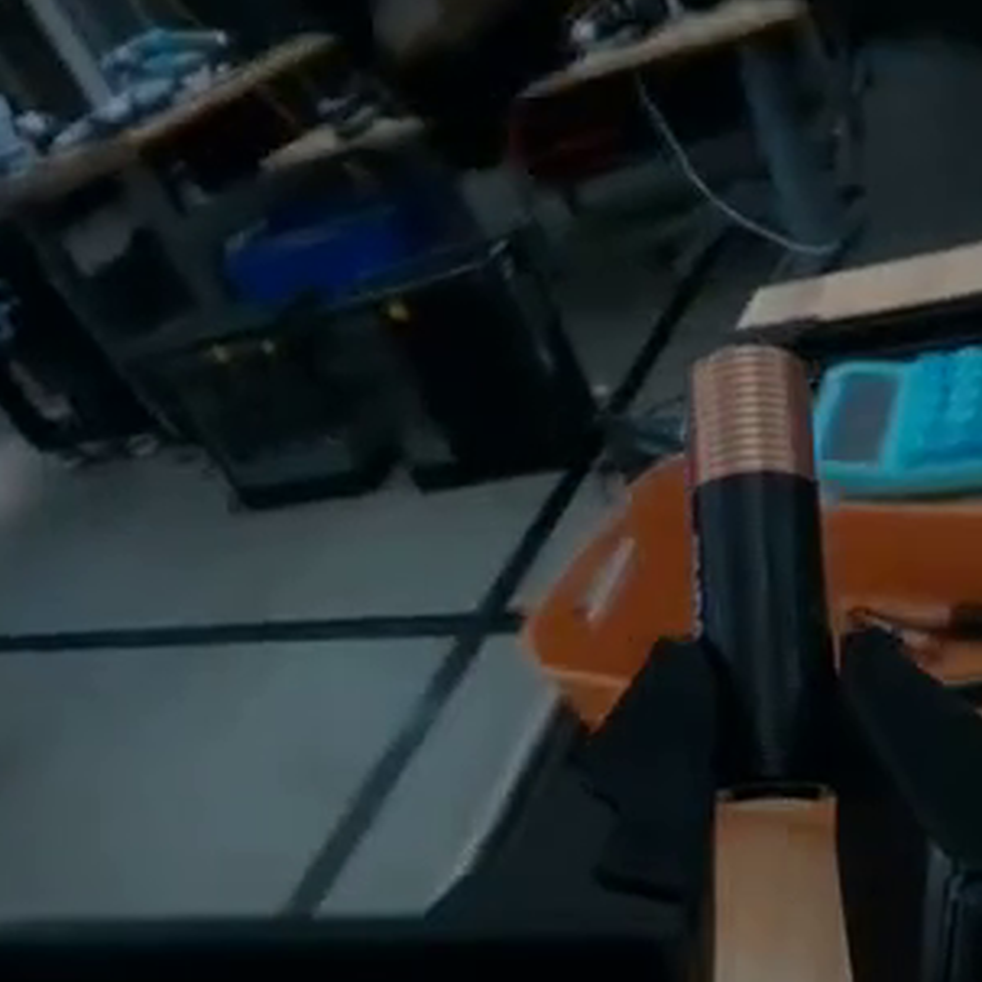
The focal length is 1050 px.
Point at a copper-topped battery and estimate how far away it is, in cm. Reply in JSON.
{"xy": [750, 397], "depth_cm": 11.7}
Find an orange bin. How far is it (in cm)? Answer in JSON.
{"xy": [925, 559], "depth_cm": 43.7}
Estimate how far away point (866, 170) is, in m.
3.180
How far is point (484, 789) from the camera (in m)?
1.694
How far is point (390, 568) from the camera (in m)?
2.405
